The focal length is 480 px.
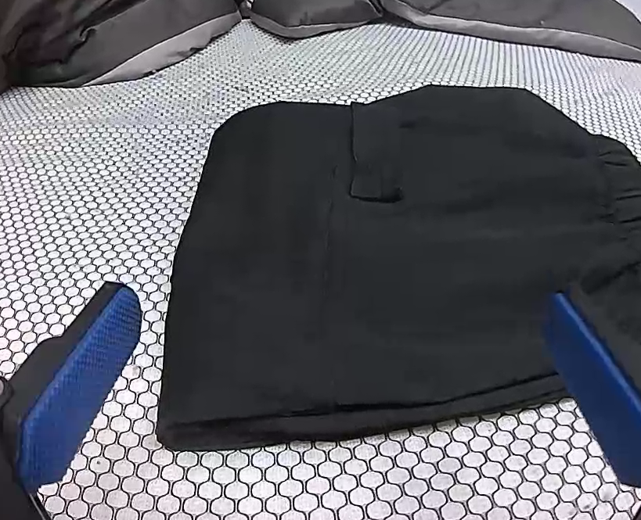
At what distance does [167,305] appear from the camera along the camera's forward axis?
0.884 feet

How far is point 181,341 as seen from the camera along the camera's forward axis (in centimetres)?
23.5

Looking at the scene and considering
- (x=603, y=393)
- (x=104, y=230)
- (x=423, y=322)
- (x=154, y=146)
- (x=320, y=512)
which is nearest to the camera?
(x=603, y=393)

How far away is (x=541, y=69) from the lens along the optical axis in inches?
23.28

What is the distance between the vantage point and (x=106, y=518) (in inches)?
6.74

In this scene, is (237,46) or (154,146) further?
(237,46)

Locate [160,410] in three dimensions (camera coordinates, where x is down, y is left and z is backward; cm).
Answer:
(7.1, 7.2, -20.6)

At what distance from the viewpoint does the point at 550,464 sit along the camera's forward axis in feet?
0.621

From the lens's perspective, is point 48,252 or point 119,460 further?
point 48,252

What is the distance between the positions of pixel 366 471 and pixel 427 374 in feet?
0.184

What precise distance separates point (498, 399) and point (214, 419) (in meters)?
0.128

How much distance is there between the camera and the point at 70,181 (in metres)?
0.370

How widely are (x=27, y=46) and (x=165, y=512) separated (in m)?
0.559

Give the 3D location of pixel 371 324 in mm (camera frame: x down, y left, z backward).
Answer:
(34, -26, -248)

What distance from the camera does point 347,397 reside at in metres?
0.217

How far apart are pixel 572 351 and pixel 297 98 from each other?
0.453 metres

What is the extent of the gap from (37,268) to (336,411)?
21.7 centimetres

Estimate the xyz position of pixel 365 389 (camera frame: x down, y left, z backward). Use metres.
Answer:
(0.061, -0.020, -0.220)

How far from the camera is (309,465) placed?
198 mm

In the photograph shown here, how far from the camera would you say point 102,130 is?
443 mm

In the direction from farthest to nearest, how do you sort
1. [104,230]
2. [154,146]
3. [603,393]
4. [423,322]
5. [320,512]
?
[154,146] > [104,230] > [423,322] > [320,512] > [603,393]

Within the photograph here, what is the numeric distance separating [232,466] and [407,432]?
0.258ft
